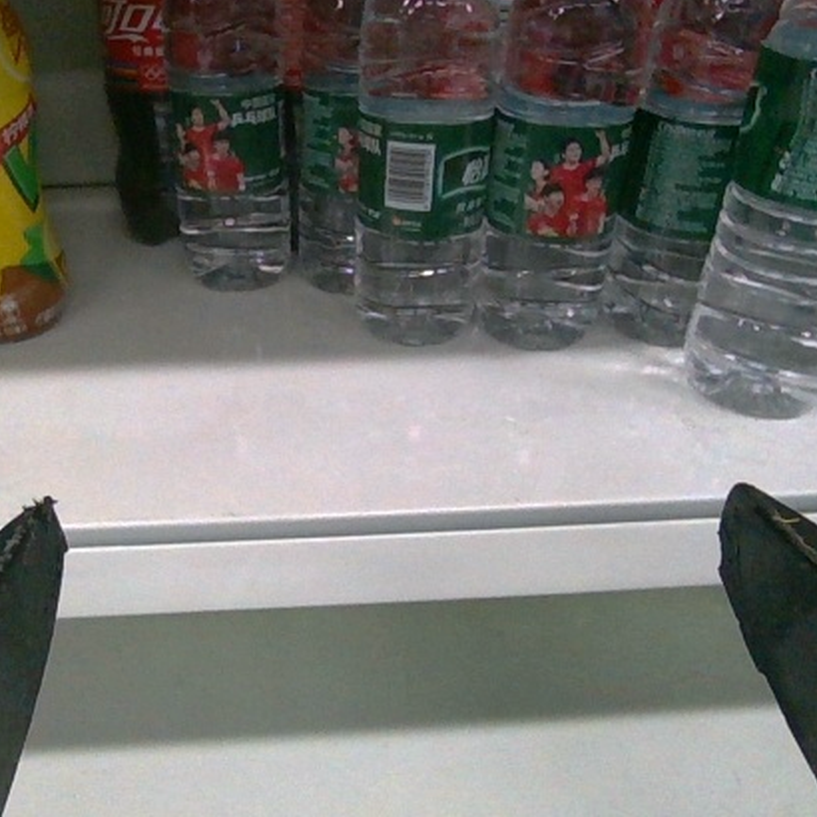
Determine the displacement, expressed in the gripper frame, that brings the fingertips to the bottle at (578, 30). Answer in inches. Answer in a sentence. -> The bottle at (578, 30) is 4.0 inches to the right, 0.7 inches up and 10.9 inches forward.
